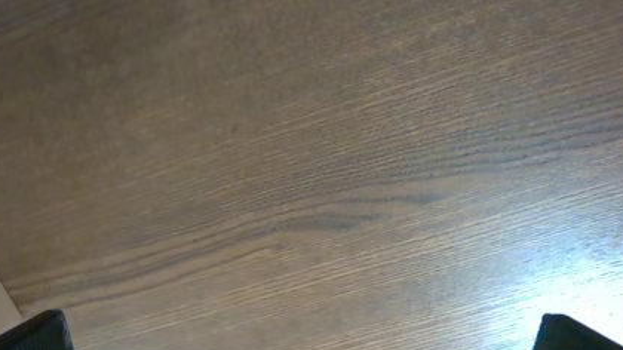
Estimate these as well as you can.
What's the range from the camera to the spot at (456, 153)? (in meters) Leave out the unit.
0.285
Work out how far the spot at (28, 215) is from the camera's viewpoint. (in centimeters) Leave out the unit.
30.9
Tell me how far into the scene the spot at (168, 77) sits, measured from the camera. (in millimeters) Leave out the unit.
291
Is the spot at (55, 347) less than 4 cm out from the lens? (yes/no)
No
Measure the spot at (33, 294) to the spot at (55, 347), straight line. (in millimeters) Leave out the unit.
270
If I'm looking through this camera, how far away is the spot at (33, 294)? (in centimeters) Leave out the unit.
31.7
